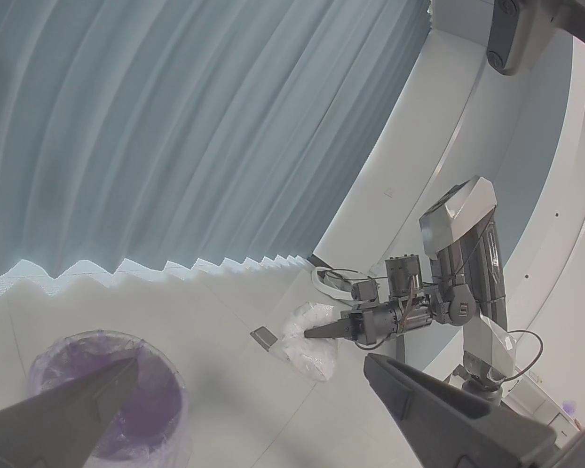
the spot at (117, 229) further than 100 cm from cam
No.
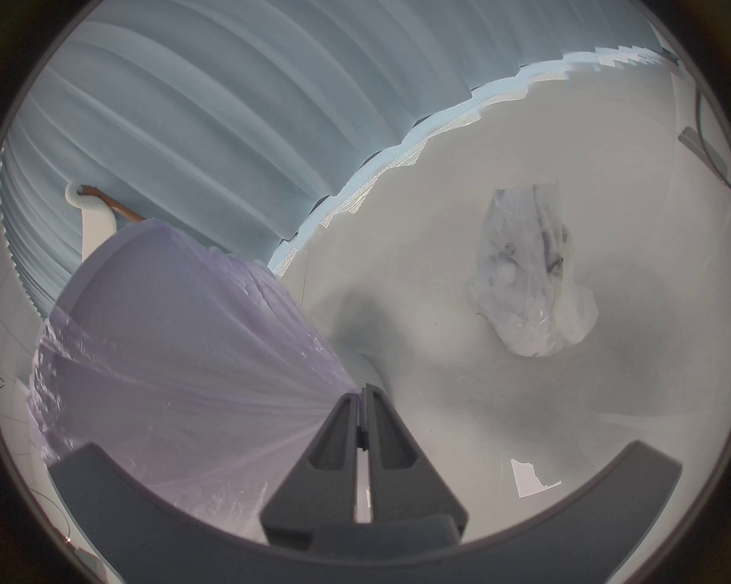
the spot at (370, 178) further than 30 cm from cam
Yes.
